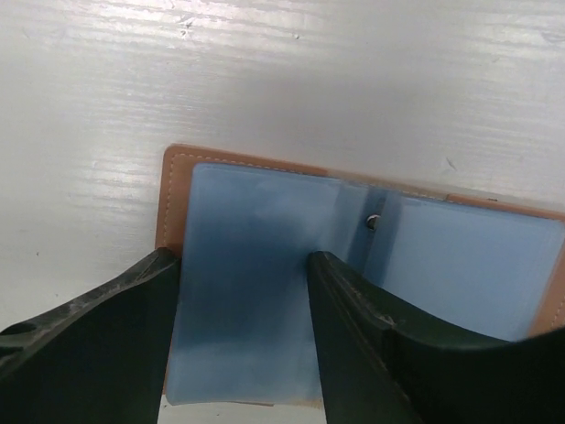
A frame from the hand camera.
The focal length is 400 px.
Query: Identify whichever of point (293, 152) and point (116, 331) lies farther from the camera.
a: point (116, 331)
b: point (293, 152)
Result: b
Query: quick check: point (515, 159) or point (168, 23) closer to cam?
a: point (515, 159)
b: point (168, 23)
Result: b
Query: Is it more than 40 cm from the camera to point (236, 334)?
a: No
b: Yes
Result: a
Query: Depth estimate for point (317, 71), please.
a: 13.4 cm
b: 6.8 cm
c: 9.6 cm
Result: a
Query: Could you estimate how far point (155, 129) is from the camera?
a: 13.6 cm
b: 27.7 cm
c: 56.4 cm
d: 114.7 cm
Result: a
